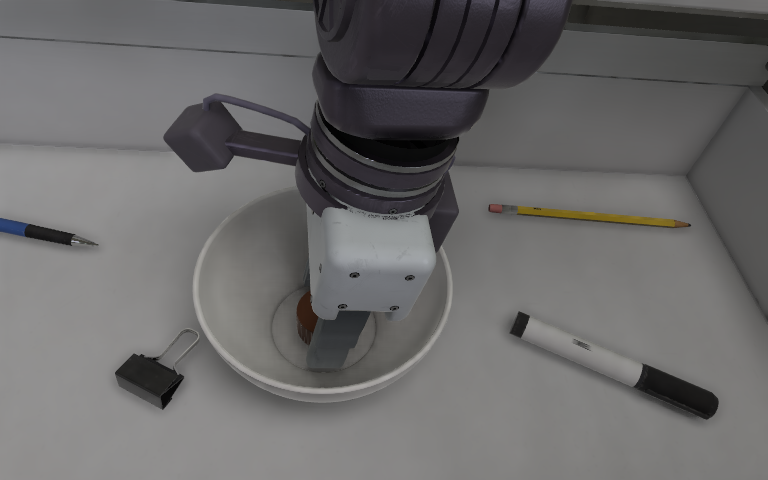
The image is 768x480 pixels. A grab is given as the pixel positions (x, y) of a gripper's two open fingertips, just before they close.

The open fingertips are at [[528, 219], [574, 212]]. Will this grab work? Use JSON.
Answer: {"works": false, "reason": "slips"}

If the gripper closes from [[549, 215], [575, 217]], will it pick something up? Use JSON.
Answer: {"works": false, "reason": "too_narrow"}

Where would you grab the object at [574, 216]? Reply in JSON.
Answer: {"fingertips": [[587, 199], [602, 241]]}

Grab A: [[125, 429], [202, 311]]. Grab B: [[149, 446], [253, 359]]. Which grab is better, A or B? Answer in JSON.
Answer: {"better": "A", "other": "misses"}

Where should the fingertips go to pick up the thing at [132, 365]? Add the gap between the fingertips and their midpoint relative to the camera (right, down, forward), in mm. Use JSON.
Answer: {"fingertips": [[131, 432], [155, 323]], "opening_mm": 72, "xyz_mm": [-147, 83, 342]}

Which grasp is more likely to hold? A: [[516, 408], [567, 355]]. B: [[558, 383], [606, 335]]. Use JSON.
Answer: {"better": "B", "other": "finger_hits_object"}

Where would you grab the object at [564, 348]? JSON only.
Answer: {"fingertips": [[600, 390], [611, 347]]}

